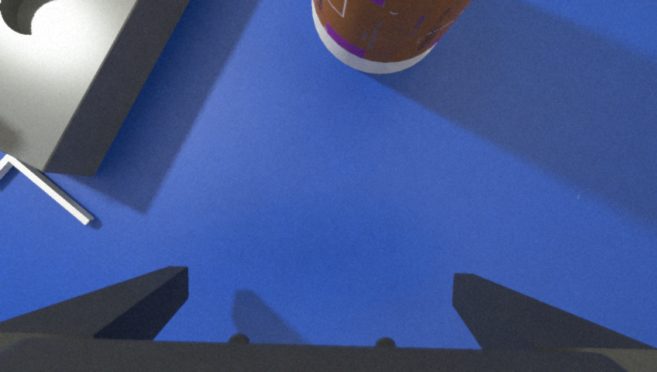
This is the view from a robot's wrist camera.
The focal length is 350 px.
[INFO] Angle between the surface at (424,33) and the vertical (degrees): 0
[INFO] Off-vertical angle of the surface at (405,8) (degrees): 0
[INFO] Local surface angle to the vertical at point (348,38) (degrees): 0
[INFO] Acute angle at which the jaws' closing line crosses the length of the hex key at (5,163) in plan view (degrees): 39
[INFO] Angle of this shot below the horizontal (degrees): 87
